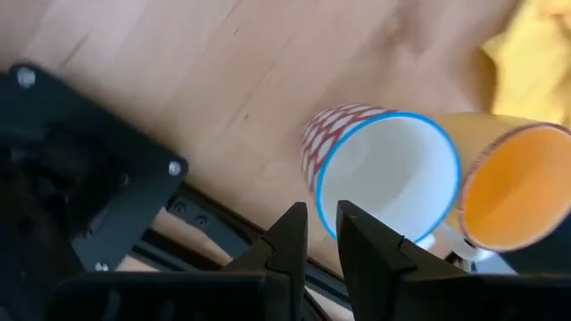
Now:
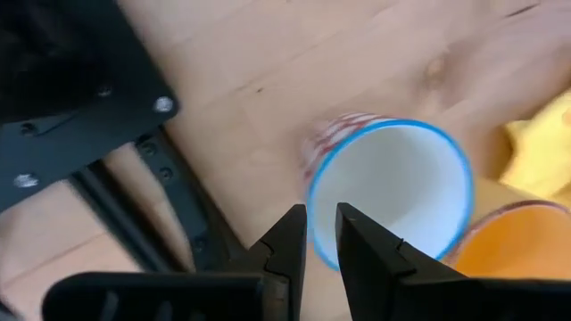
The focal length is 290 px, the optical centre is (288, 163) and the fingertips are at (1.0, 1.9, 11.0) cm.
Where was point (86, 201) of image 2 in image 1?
[151, 266]
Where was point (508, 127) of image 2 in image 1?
[484, 48]
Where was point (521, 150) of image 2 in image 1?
[502, 66]
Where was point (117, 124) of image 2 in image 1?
[146, 199]
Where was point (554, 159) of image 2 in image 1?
[540, 57]
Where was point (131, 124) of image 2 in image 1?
[156, 194]
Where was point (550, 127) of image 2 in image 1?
[526, 31]
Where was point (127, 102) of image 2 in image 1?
[146, 179]
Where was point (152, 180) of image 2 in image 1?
[194, 228]
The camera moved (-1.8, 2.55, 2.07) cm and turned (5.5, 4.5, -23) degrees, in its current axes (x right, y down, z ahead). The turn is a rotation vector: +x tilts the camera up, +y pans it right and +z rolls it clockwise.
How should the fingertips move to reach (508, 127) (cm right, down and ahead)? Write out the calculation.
Match in image 1: (484, 48)
Lens distortion: small
Corrected for the turn = (484, 48) rotated by (-5.5, -4.5, 23) degrees = (471, 158)
Disparity in x = 471 - 508 = -37 px
Pixels from centre = 471 - 288 = 183 px
Depth = (focal length · move right - pixels from centre · move ahead) / disparity = (290 · (-1.8) - 183 · 2.07) / (-37) = (-522 - 378.81) / (-37) = -900.81 / (-37) = 24.3 cm
Right of the camera ≈ 18.7 cm
Down from the camera ≈ -3.1 cm
Offset = (right, down, depth) - fingertips = (18.7, -3.1, 24.3) - (1.0, 1.9, 11.0) = (17.7, -5.0, 13.3) cm
Would closing now pinch that exact spot? no
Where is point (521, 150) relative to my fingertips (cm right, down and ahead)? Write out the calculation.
Match in image 1: (502, 66)
Lens distortion: small
Corrected for the turn = (502, 66) rotated by (-5.5, -4.5, 23) degrees = (481, 180)
Disparity in x = 481 - 521 = -40 px
Pixels from centre = 481 - 288 = 193 px
Depth = (focal length · move right - pixels from centre · move ahead) / disparity = (290 · (-1.8) - 193 · 2.07) / (-40) = (-522 - 399.51) / (-40) = -921.51 / (-40) = 23.0 cm
Right of the camera ≈ 18.8 cm
Down from the camera ≈ -1.1 cm
Offset = (right, down, depth) - fingertips = (18.8, -1.1, 23.0) - (1.0, 1.9, 11.0) = (17.8, -3.0, 12.0) cm
Would closing now pinch that exact spot? no
